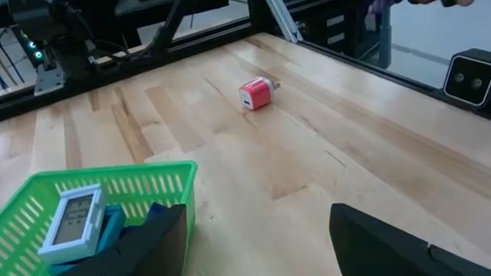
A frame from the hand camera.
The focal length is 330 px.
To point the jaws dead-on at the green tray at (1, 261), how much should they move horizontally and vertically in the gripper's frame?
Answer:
Move 17.8 cm left and 9.5 cm down.
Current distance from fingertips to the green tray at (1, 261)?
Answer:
About 22.4 cm straight-line.
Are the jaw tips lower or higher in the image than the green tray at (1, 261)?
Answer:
In the image, the jaw tips appear higher than the green tray at (1, 261).
